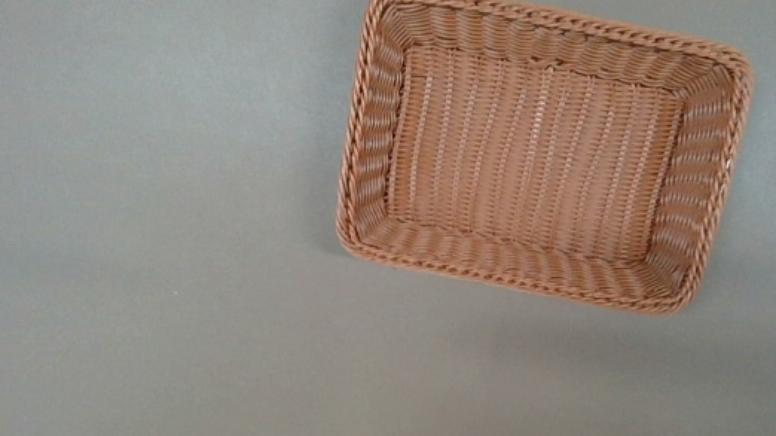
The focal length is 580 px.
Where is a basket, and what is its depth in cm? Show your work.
Position in the image: (544, 151)
Opposite edges: (351, 112), (725, 187)
Apparent span = sqrt((725 - 351)^2 + (187 - 112)^2) = 381 px
True span ≈ 34.1 cm
Distance from the camera = focal length * true span / apparent span = 580 * 34.1 / 381 = 51.9 cm
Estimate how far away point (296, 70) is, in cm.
56.3
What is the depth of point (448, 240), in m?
0.578
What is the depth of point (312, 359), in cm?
62.4
